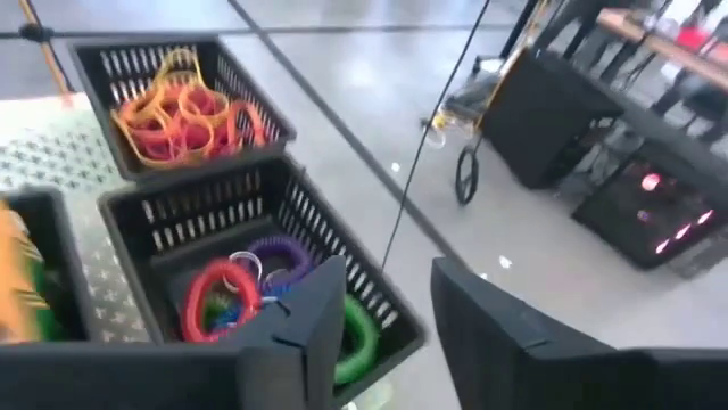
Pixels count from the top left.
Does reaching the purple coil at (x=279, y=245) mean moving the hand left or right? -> Left
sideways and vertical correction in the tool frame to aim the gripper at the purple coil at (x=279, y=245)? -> 6.6 centimeters to the left and 5.6 centimeters down
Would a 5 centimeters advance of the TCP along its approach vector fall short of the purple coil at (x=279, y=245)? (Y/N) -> Y
